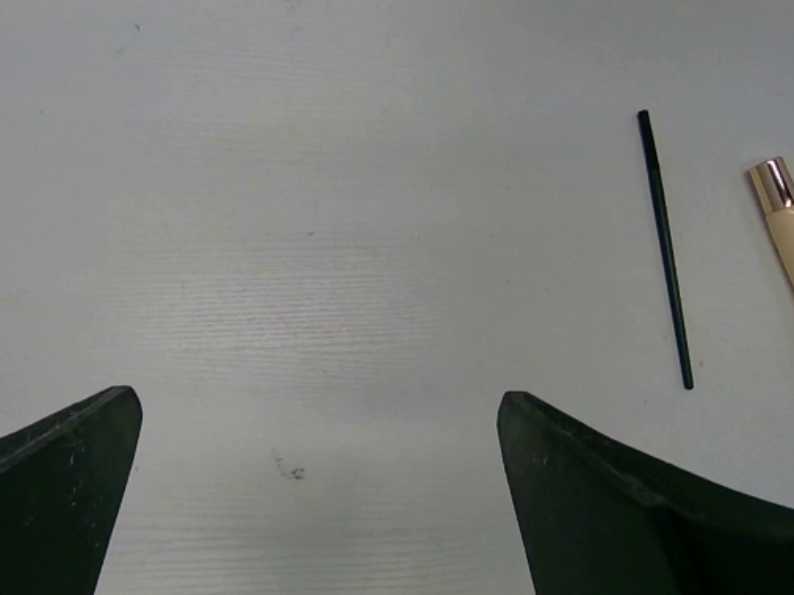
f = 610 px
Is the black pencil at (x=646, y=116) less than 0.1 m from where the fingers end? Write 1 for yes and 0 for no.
0
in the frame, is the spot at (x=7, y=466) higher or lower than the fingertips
lower
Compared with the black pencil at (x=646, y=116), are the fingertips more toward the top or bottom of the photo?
bottom
